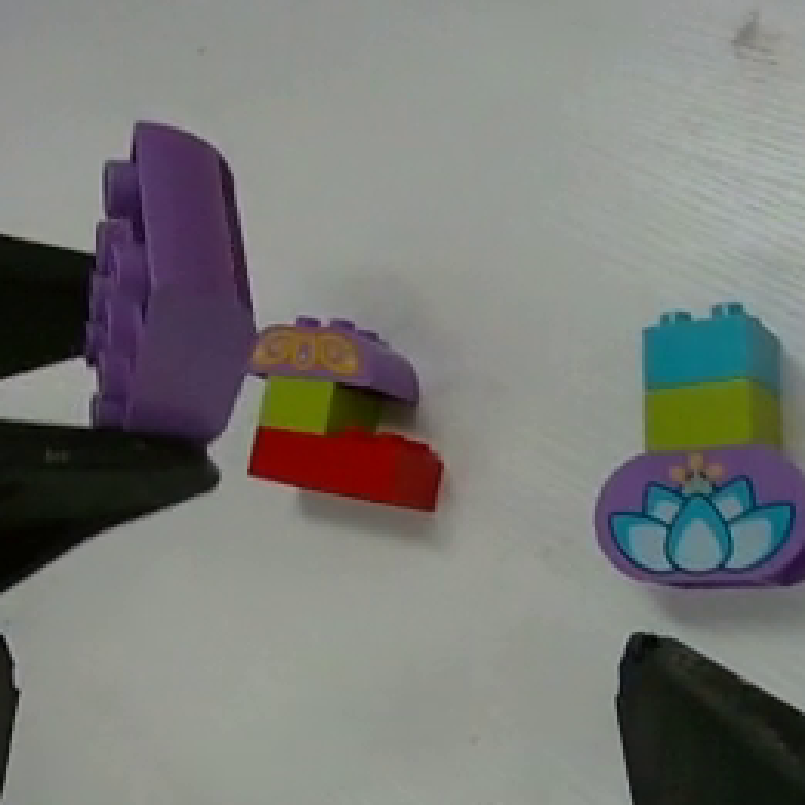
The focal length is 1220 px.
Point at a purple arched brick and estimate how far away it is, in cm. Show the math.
Pixel: (174, 331)
Endpoints: (160, 432), (191, 137)
Apparent span = sqrt((191 - 160)^2 + (432 - 137)^2) = 297 px
Physical span ≈ 5.1 cm
Distance from the camera = focal length * physical span / apparent span = 1220 * 5.1 / 297 = 20.9 cm
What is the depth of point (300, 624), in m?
0.463
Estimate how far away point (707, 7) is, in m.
0.398
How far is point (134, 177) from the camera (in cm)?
19.3
